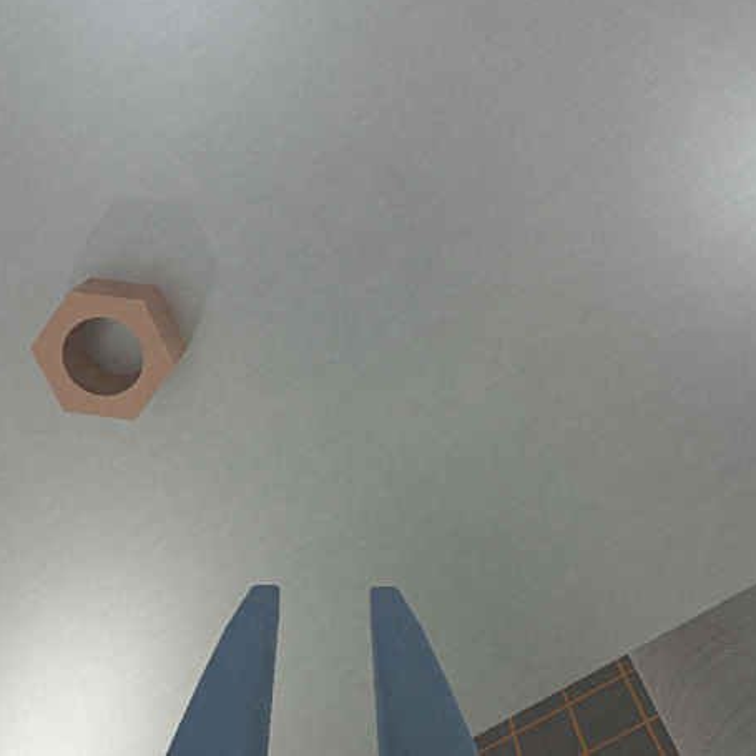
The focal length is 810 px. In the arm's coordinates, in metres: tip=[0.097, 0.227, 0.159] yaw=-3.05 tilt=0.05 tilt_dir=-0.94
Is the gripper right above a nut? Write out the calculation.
Nut: pixel (88, 378)
Where the gripper would land: (337, 357)
Gap right in the image: about -0.079 m
Gap up in the image: about -0.005 m
Image right, in the arm's axes = (cos(yaw), sin(yaw)) = (cos(-3.05), sin(-3.05)) = (-0.996, -0.091)
Image up, in the arm's axes = (-sin(yaw), cos(yaw)) = (0.091, -0.996)
Move = gap right * image right + gap up * image up = -0.079 * (-0.996, -0.091) + (-0.005) * (0.091, -0.996) = (0.078, 0.012) m
New position = tip + move = (0.097, 0.227) + (0.078, 0.012) = (0.175, 0.239) m
Length of the move = sqrt(0.078^2 + 0.012^2) = 0.079 m
Lined up (within 0.02 m)? 0.079 >= 0.02, so no
